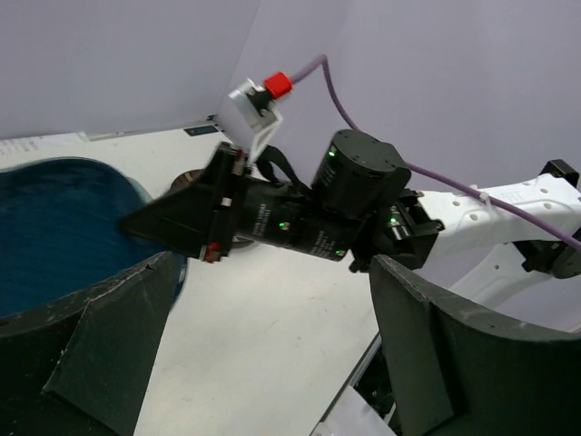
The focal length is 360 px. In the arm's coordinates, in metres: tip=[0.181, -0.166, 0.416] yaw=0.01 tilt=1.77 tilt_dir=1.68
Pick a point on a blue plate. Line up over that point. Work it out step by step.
Blue plate: at (54, 227)
Where the gripper would land: below the picture
Gap right in the picture ≈ -0.131 m
Gap up in the picture ≈ 0.110 m
Picture right, in the arm's axes = (cos(yaw), sin(yaw)) = (cos(0.01), sin(0.01)) = (1.000, 0.010)
Picture up, in the arm's axes = (-sin(yaw), cos(yaw)) = (-0.010, 1.000)
Move = gap right * picture right + gap up * picture up = -0.131 * (1.000, 0.010) + 0.110 * (-0.010, 1.000) = (-0.132, 0.109) m
New position = tip + move = (0.181, -0.166) + (-0.132, 0.109) = (0.049, -0.057) m
Distance to move = sqrt((-0.132)^2 + 0.109^2) = 0.171 m
Lined up to begin with (within 0.02 m)? 0.171 >= 0.02, so no
